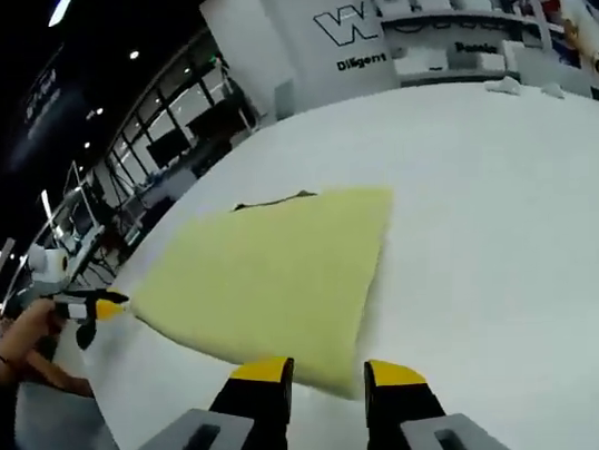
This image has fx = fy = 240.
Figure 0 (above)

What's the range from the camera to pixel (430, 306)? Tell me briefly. Looks like 0.130 meters.
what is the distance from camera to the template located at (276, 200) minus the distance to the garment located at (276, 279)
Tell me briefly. 0.137 meters behind.
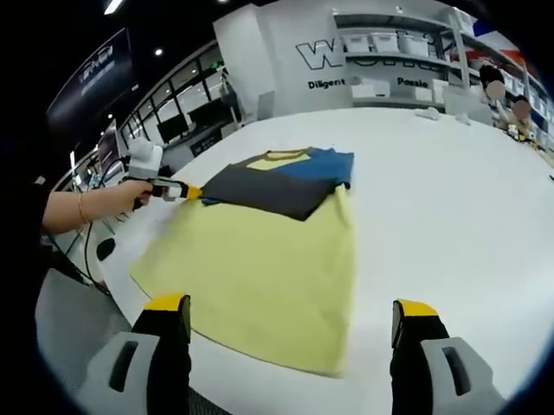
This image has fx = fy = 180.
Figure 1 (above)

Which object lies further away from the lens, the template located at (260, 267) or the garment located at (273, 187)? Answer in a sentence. The garment is the farther one.
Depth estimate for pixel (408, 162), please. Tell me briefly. About 0.300 meters from the camera.
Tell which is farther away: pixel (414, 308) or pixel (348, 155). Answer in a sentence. The more distant is pixel (348, 155).
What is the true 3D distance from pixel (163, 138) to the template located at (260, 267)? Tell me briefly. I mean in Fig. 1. Straight line: 2.881 meters.
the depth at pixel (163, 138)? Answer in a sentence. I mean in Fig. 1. It's roughly 2.078 meters from the lens.
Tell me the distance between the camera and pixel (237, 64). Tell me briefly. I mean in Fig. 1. 1.822 meters.
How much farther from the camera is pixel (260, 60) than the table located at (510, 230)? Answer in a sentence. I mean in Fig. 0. Pixel (260, 60) is farther by 1.885 meters.
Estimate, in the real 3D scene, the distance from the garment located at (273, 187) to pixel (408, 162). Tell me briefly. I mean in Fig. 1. Close to 0.276 meters.
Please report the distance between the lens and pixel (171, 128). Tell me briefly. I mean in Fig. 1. Somewhere near 2.165 meters.
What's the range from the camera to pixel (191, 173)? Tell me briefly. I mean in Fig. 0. Roughly 2.030 meters.
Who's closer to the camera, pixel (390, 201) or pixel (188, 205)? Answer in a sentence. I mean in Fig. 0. That's pixel (390, 201).
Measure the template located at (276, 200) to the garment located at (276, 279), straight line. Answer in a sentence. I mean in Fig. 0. It's about 0.162 meters.
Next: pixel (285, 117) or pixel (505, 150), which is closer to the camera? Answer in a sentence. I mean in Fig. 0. Pixel (505, 150) is in front.
